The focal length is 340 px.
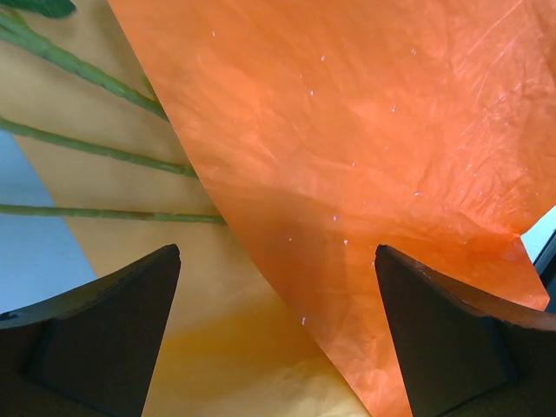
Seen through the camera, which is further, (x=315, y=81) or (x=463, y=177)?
(x=463, y=177)

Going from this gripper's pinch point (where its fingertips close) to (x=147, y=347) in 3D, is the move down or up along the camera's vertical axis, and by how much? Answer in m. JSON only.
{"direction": "down", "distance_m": 0.028}

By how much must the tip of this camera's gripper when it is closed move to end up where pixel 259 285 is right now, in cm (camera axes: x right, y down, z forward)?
(-1.1, 3.0, 7.6)

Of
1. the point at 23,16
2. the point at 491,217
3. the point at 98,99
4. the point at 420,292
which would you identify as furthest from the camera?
the point at 491,217

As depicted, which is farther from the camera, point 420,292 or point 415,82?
point 415,82

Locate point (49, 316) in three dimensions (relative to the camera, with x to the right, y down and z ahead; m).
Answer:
(-0.049, 0.022, 0.072)

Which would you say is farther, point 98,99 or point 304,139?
point 304,139

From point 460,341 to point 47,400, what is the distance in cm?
9.1

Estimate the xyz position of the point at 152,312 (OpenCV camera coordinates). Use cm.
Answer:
(-4.4, 3.4, 11.8)

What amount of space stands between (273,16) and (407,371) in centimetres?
15.9

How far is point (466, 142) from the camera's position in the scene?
0.232 meters

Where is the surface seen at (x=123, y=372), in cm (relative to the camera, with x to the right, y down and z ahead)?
(-4.4, 4.5, 9.7)

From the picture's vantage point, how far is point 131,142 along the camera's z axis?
170 mm

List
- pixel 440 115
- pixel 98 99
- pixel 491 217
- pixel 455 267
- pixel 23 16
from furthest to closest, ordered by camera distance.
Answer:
pixel 491 217 > pixel 455 267 > pixel 440 115 > pixel 98 99 > pixel 23 16

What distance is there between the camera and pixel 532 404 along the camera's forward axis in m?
0.061

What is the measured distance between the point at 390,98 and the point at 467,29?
0.059 metres

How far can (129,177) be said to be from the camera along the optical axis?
0.176 m

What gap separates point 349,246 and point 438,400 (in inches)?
5.16

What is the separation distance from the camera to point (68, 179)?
16.9cm

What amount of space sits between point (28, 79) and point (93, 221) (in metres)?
0.072

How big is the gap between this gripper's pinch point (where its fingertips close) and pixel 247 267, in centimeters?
7.2

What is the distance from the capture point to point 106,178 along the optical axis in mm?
173

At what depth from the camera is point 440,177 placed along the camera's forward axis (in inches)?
9.27

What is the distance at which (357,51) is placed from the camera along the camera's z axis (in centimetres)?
18.4

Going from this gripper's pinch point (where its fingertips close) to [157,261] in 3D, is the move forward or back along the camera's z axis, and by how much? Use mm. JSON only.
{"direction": "back", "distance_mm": 26}

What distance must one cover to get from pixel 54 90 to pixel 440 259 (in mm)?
248

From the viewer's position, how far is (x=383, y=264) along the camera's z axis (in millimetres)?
137
